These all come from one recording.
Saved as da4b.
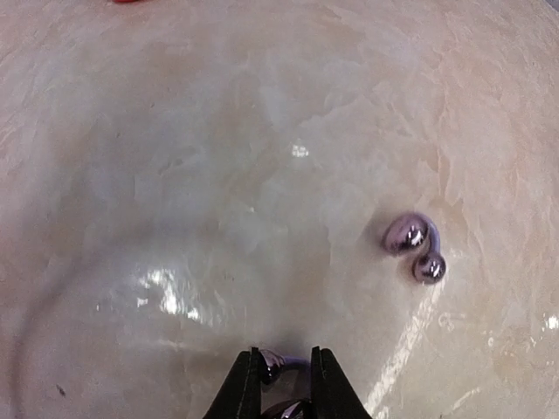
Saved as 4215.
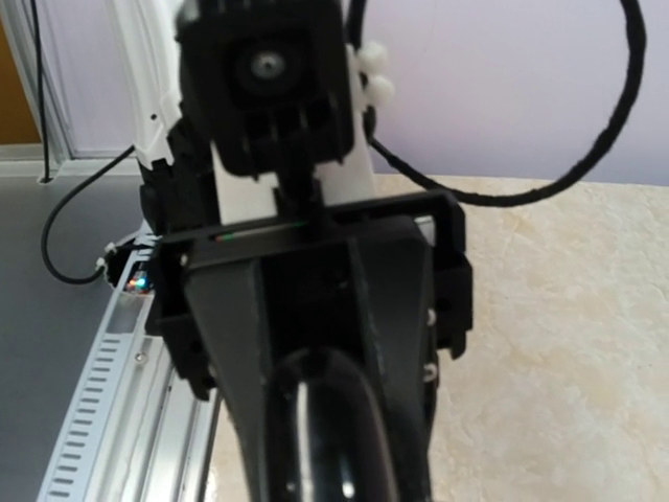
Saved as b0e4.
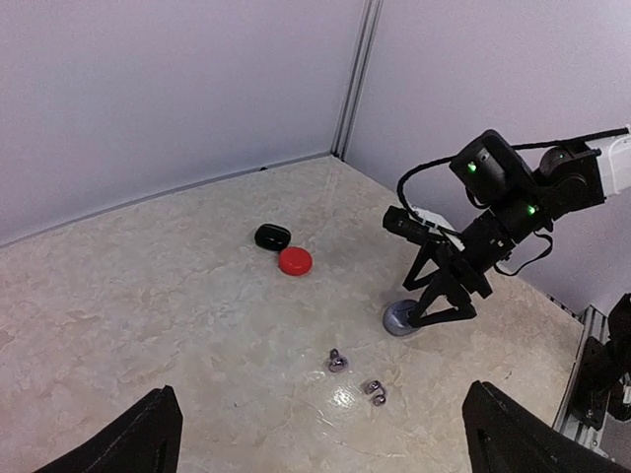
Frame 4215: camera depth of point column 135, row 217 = 24 in
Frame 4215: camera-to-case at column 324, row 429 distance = 3 in
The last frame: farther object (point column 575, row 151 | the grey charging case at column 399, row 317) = the grey charging case at column 399, row 317
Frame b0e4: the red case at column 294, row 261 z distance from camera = 19 in
